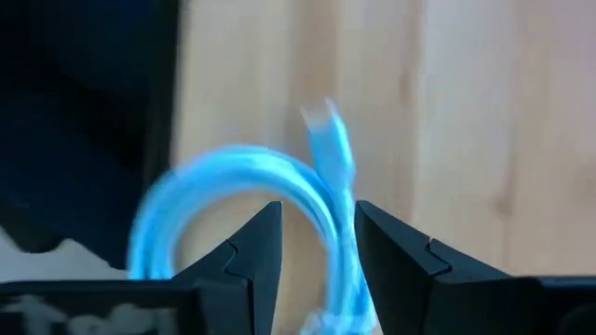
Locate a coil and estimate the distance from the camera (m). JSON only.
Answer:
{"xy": [338, 233], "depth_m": 0.149}

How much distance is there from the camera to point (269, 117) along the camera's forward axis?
17.4 cm

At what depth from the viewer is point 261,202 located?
0.166m

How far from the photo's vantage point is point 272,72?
0.574ft

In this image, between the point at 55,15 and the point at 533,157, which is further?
the point at 55,15

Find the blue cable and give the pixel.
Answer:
(232, 177)

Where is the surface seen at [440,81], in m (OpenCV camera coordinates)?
(0.072, -0.043, 0.153)

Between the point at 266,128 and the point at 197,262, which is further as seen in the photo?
the point at 266,128

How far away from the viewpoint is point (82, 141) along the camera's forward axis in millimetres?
217

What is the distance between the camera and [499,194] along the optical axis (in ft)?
0.472

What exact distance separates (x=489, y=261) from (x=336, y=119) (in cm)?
10.2

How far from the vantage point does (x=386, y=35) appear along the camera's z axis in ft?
0.527

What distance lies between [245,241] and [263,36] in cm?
13.9

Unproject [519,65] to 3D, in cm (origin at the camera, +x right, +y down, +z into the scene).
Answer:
(10.7, -4.8, 14.5)

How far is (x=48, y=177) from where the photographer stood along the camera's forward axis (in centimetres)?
22.0

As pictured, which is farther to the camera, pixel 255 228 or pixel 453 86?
pixel 453 86

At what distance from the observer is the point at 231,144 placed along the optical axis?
0.179m

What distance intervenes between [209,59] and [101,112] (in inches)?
3.70
